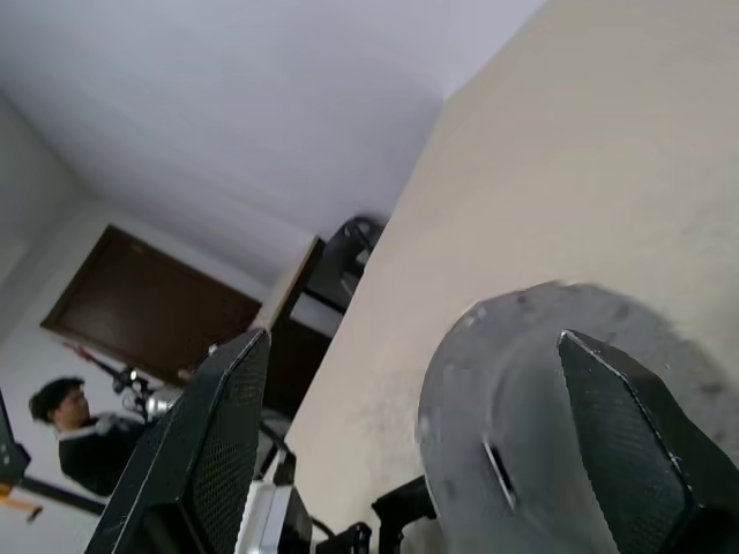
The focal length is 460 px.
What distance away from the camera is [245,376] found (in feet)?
0.289

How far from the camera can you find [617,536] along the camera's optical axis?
7.9 cm

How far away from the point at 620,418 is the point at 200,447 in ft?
0.231

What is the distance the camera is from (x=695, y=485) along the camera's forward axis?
0.062 metres

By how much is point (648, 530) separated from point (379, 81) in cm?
89.5

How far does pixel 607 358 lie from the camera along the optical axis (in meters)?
0.085

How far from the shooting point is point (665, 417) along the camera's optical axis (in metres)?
0.071

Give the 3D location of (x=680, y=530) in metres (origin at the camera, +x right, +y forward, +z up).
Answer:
(0.045, 0.063, -0.036)

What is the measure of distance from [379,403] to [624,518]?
0.380 metres

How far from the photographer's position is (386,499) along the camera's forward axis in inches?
10.74

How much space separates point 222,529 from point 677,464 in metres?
0.070

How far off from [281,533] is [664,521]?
18.2 cm

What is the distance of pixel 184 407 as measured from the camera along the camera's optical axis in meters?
0.073

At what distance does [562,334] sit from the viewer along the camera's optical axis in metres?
0.105

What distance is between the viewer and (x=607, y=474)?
83mm

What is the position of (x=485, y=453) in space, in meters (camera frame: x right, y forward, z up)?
(0.031, 0.115, -0.045)

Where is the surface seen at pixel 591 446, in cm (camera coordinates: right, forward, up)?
(4.6, 9.0, -3.4)
